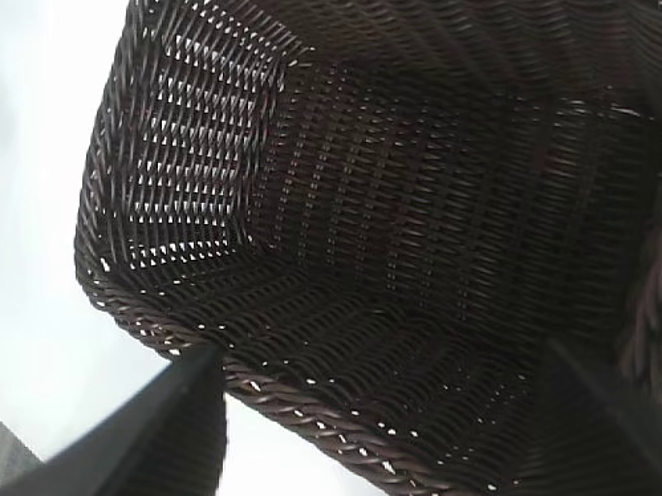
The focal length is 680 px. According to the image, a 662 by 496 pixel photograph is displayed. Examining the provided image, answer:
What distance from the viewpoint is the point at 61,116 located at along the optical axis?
55.3 cm

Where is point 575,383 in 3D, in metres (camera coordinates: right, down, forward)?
(0.037, 0.020, 0.102)

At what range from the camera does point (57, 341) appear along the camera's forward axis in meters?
0.52

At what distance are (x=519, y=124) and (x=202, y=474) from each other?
0.874 feet

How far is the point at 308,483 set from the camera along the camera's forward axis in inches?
15.37

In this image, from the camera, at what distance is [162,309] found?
0.33 m

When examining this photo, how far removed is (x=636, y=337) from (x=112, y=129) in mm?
276

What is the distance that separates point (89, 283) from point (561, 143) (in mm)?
245

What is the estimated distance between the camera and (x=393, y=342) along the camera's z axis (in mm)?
318

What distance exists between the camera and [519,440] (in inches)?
9.78

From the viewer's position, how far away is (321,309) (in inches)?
13.67

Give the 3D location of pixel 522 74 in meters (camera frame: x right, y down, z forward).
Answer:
(0.087, -0.079, 0.305)

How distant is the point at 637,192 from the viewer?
0.976ft

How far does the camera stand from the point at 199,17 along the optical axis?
361 mm

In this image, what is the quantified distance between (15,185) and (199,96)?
26.9cm

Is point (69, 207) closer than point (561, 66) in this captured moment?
No

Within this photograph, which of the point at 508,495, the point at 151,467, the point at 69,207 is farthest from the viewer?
the point at 69,207

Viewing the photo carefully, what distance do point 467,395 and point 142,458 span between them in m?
0.21

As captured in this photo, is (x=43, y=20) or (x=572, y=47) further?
(x=43, y=20)

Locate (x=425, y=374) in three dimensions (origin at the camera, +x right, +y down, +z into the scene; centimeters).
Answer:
(4.0, 5.4, 29.2)

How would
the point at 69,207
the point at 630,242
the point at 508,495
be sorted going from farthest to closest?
the point at 69,207
the point at 630,242
the point at 508,495

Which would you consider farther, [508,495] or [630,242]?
[630,242]

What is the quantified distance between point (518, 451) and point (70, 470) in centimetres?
18.9
